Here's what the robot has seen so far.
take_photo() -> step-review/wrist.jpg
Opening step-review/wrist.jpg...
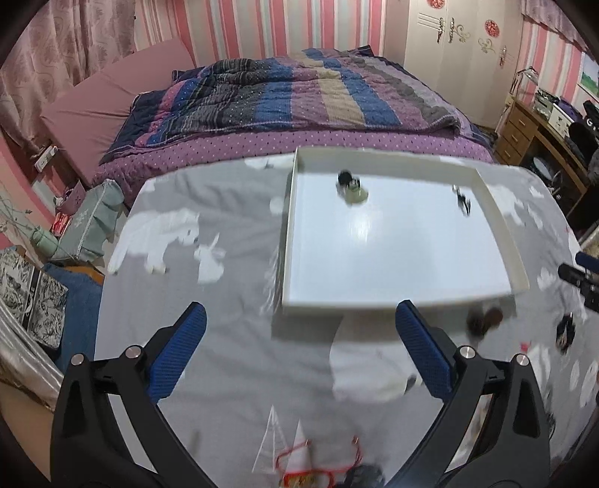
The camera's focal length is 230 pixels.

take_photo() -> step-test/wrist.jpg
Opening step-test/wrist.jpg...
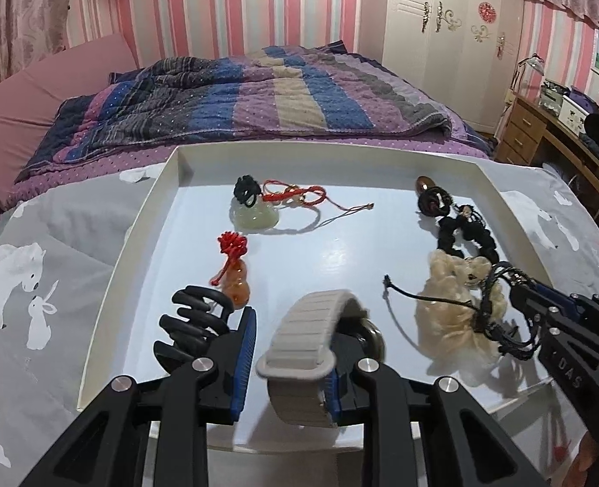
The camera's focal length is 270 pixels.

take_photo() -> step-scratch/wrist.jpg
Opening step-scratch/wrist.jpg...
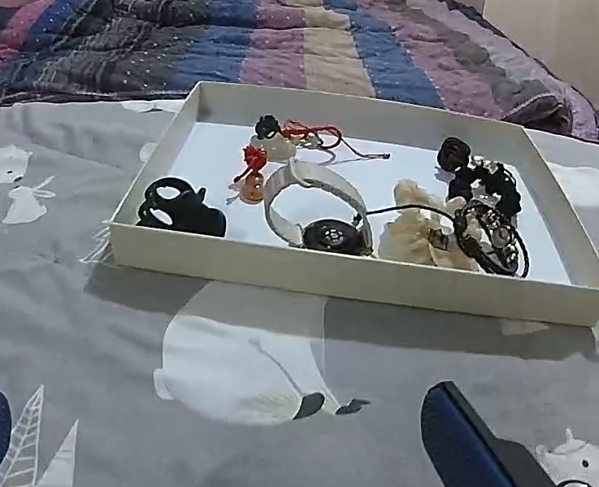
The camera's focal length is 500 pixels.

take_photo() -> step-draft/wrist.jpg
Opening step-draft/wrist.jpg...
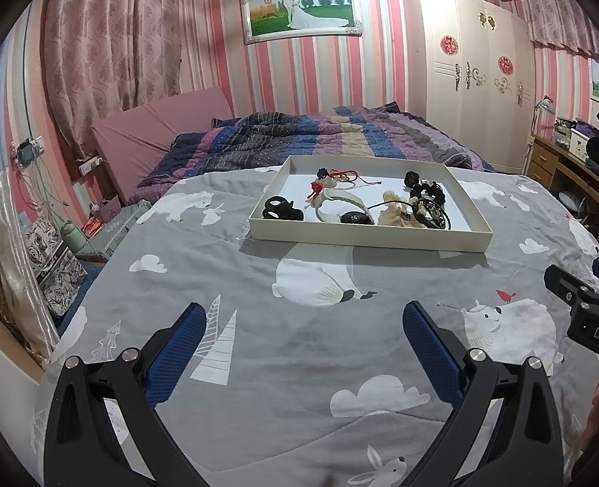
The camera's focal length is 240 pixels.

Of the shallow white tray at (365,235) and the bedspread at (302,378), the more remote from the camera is the shallow white tray.
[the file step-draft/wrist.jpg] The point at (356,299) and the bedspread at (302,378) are 4 inches apart.
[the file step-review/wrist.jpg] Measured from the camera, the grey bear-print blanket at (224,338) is 8 inches away.
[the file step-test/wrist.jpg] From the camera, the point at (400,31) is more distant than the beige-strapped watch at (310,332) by 57 inches.
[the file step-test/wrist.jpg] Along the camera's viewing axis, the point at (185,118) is 34 inches out.
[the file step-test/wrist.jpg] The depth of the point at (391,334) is 6 inches.
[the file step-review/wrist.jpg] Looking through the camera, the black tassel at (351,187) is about 12 inches away.
